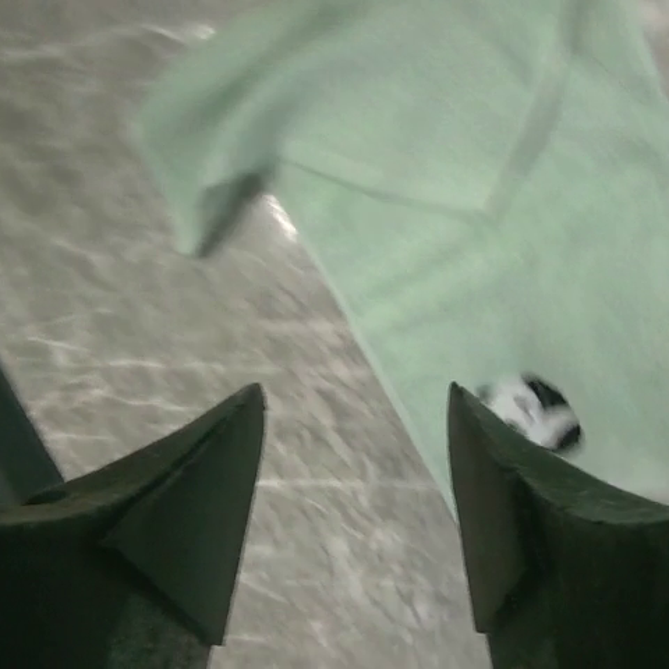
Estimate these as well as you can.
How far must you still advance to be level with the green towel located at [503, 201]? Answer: approximately 16.5 centimetres
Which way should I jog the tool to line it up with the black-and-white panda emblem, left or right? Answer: right
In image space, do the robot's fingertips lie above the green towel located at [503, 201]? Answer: no
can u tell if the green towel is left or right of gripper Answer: right
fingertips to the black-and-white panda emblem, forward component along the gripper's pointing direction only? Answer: approximately 9.1 centimetres
